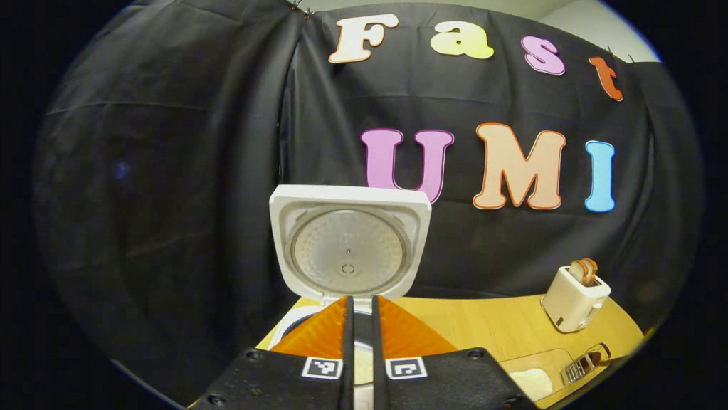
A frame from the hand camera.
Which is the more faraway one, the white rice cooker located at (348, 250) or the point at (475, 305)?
The point at (475, 305).
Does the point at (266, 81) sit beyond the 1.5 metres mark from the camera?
No.
